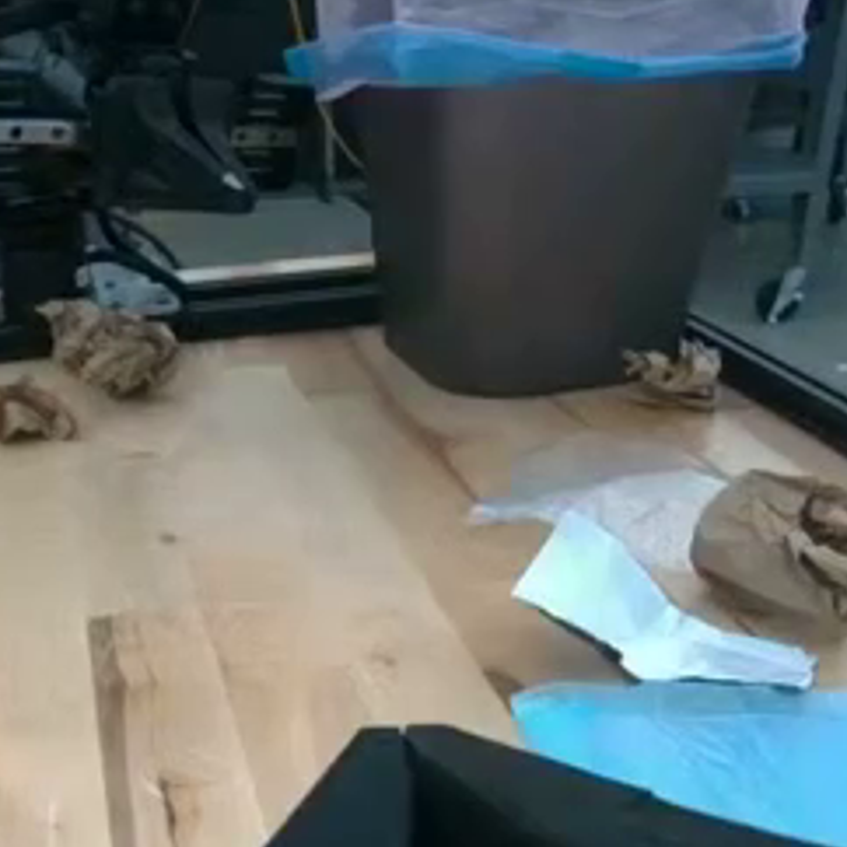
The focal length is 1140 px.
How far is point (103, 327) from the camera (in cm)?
66.8
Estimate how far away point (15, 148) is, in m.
0.504
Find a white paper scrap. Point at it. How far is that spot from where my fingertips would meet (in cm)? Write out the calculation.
Where the fingertips would meet: at (401, 769), depth ≈ 10.9 cm
White paper scrap: at (586, 582), depth ≈ 41.5 cm
Ahead = object depth - fingertip depth = 41.5 - 10.9 = 30.6 cm
Right of the fingertips ≈ 9.7 cm
Down from the fingertips ≈ -1.6 cm
Total distance = sqrt(ahead^2 + right^2 + down^2) = sqrt(30.6^2 + 9.7^2 + (-1.6)^2) = 32.1 cm
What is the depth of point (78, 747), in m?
0.369
